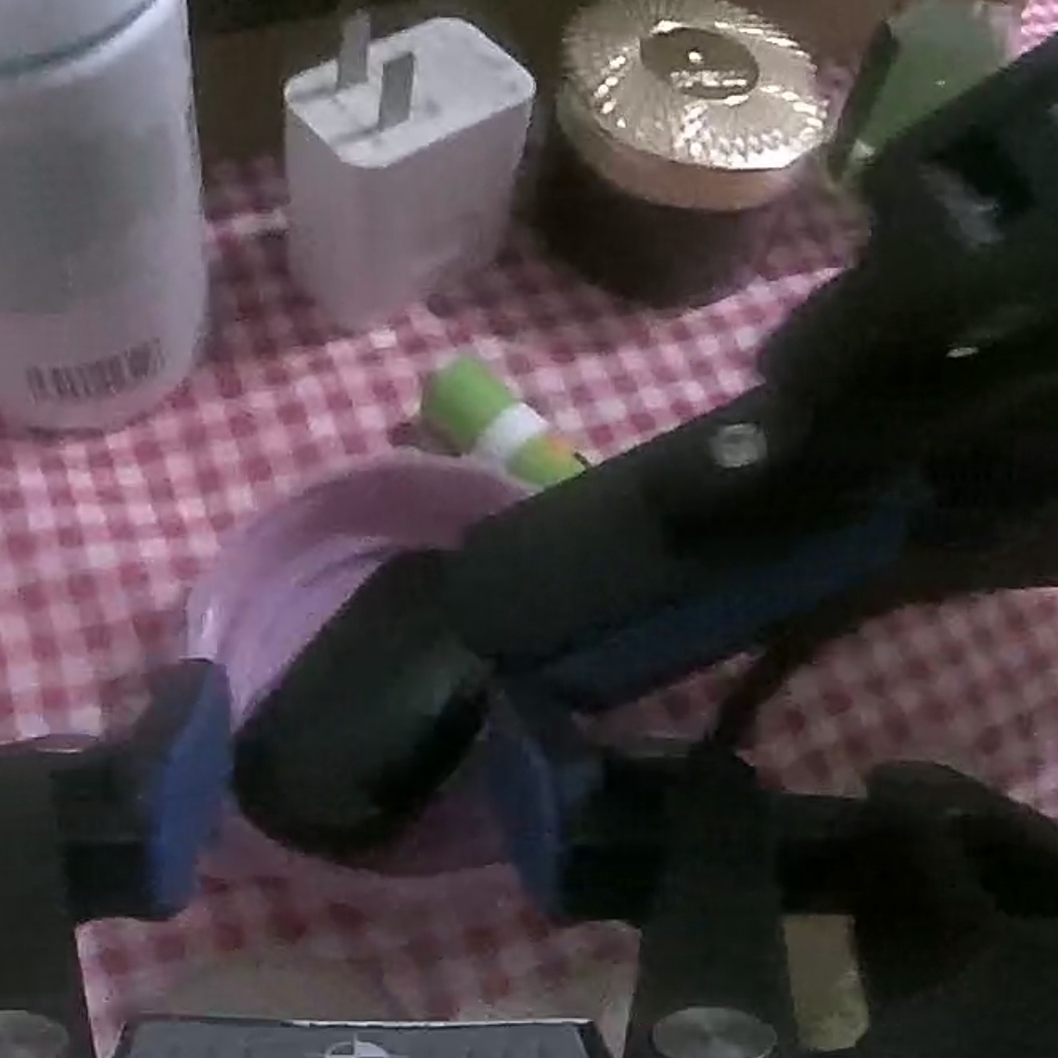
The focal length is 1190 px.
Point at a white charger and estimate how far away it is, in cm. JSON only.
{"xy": [407, 161], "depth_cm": 20.7}
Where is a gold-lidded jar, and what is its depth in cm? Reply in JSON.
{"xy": [694, 114], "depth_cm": 22.1}
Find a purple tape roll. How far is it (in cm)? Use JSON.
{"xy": [311, 552], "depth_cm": 19.0}
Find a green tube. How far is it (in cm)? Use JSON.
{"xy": [503, 425], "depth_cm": 21.5}
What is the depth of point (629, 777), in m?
0.097
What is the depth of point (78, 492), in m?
0.211
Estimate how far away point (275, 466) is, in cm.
22.0
